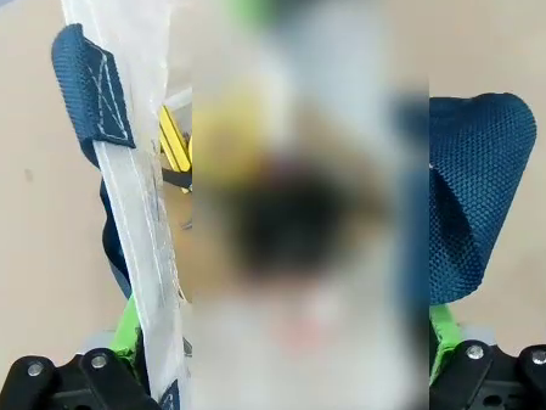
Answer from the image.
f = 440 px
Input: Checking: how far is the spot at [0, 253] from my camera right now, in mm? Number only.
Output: 384
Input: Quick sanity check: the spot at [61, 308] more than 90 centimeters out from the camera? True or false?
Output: false
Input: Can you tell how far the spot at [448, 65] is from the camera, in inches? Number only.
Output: 18
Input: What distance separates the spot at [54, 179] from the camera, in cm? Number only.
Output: 40
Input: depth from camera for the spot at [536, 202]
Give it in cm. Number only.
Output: 47
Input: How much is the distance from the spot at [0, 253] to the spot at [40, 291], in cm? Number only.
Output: 6
